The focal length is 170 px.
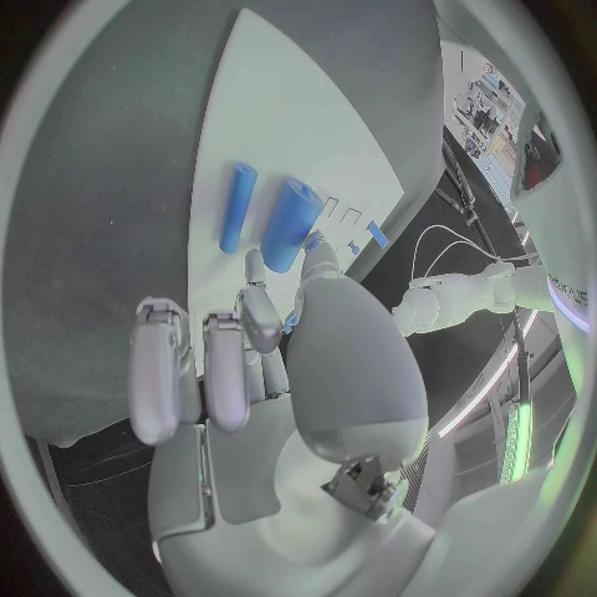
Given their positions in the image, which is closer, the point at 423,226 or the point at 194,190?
the point at 194,190

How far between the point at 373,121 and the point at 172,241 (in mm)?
192

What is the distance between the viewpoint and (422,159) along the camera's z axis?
9.15 inches

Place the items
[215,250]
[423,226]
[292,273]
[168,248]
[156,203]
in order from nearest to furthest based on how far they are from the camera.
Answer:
1. [156,203]
2. [168,248]
3. [215,250]
4. [292,273]
5. [423,226]

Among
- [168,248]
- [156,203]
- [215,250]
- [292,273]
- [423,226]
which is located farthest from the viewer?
[423,226]

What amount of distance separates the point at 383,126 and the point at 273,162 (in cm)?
13.3

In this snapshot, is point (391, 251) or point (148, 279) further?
point (391, 251)

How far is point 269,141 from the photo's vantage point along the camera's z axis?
0.086m

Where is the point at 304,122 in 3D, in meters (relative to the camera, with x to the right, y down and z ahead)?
(0.008, -0.093, 0.088)

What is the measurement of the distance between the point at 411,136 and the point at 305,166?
0.634ft

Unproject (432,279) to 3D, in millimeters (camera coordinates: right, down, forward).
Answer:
(355, -38, 337)

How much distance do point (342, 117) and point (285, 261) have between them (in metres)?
0.107

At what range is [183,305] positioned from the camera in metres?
0.139

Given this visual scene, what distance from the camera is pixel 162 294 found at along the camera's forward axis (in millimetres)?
115

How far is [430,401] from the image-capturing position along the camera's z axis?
30.66 inches

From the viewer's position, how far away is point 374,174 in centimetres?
17.8

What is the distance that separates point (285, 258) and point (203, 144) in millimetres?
90

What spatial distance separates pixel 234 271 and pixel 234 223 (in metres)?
0.062

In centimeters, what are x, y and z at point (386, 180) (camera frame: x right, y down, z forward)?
(14.1, -14.1, 20.7)

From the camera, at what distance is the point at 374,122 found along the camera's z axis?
11.7 cm

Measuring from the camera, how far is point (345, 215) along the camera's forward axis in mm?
192

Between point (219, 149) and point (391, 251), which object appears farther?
point (391, 251)

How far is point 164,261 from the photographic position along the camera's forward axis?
99 millimetres
